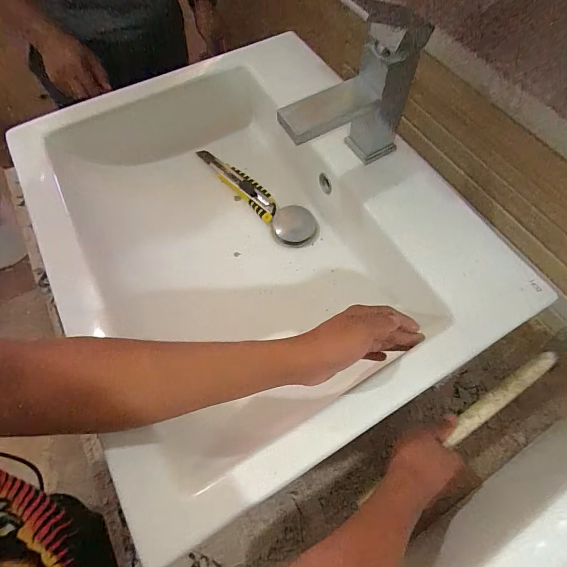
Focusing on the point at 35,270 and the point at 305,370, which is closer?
the point at 305,370

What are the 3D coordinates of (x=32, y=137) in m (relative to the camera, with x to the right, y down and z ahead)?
(-0.355, -0.207, 0.508)

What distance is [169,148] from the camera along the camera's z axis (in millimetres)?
581

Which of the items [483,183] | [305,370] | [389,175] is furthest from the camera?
[483,183]

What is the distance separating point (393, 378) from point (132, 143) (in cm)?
51.2

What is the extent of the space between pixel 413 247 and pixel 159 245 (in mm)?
356

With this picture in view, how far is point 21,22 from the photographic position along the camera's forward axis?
0.731m

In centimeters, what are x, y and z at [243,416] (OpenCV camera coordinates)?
(-4.3, 14.3, 38.3)

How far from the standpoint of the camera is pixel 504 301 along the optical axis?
36.5 cm

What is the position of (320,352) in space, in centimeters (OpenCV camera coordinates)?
(3.2, 5.9, 30.3)

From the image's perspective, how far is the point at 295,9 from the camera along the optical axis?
0.505 meters

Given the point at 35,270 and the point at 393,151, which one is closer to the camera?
the point at 393,151

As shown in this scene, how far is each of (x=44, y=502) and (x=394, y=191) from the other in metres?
0.499

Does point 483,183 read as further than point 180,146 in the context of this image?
No

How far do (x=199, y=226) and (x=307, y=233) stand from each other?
0.168 m

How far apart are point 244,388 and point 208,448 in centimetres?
9.0

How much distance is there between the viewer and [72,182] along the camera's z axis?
53.5cm

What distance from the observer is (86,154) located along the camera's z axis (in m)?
0.543

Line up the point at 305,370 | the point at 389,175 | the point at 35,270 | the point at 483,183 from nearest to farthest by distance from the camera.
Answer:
1. the point at 305,370
2. the point at 389,175
3. the point at 483,183
4. the point at 35,270

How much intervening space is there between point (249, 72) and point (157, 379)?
48.8 cm

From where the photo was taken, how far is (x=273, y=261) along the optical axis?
516 millimetres

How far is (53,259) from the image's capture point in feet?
1.340

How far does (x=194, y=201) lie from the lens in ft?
1.855
